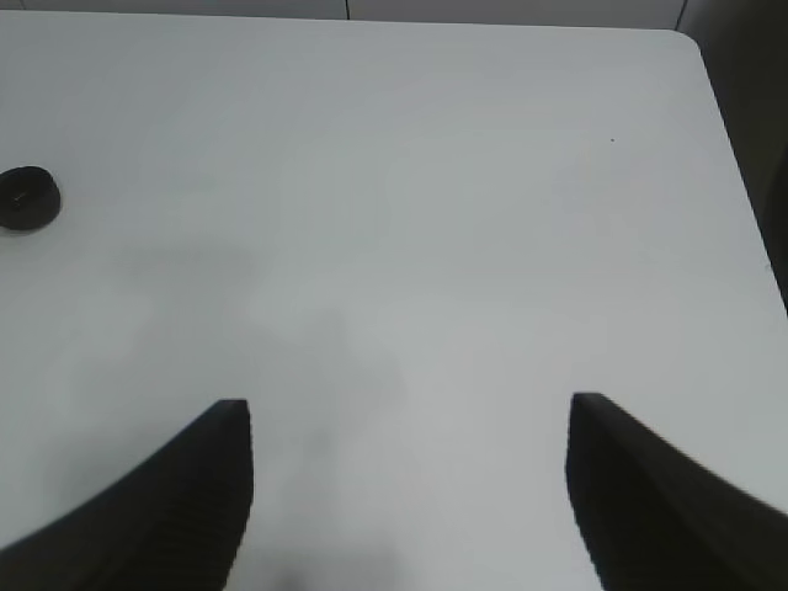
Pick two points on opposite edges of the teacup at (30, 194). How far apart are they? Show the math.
Physical size ≈ 4.8 cm
Edge pixels: (30, 166), (30, 232)
Size in the image = 232 − 166 = 66 px
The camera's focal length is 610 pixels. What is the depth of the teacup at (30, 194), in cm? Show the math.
Distance = focal length × physical size ÷ size in the image = 610 × 4.8 ÷ 66 = 44.4 cm
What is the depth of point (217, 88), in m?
0.54
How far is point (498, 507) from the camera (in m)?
0.33
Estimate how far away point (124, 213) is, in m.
0.45
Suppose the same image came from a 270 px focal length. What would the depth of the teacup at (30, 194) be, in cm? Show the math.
Distance = focal length × physical size ÷ size in the image = 270 × 4.8 ÷ 66 = 19.6 cm
